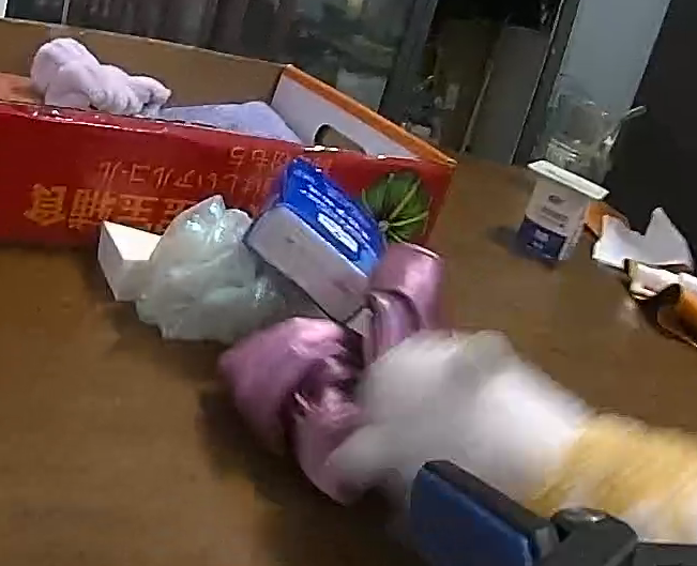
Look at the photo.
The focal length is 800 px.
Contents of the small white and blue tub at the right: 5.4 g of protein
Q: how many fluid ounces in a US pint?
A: 16 fl oz
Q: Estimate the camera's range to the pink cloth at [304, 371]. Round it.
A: 27 cm
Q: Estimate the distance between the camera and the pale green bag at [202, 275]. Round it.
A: 31 cm
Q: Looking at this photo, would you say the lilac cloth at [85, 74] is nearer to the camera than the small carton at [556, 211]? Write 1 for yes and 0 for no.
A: 1
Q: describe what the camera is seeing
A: A cluttered brown tabletop with a red cardboard box, a crumpled plastic bag, small packages, a shiny pink item and a blurry white and yellow object near the gripper.
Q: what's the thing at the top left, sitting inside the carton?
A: A soft, fuzzy pale pink item
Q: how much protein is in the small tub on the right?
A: The tub has 5.4 g of protein.
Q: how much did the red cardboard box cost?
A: Can't tell from a photo.
